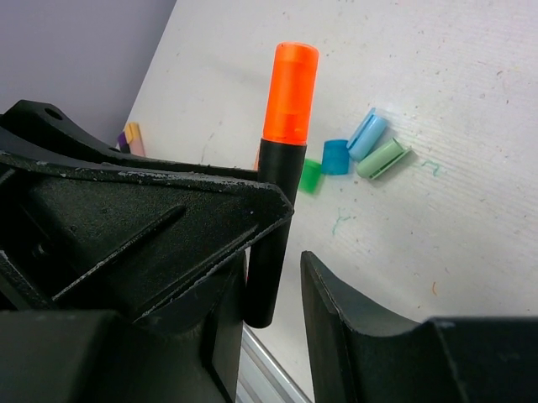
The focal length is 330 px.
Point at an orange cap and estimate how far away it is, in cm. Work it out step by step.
Pixel: (296, 59)
Opposite edges: (283, 143), (298, 43)
Span in the image = sqrt((298 - 283)**2 + (143 - 43)**2) = 101 px
Physical span ~ 3.2 cm
Distance from the camera = focal length * physical span / span in the image = 330 * 3.2 / 101 = 10.5 cm
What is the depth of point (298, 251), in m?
0.33
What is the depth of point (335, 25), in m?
0.34
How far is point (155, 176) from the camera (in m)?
0.10
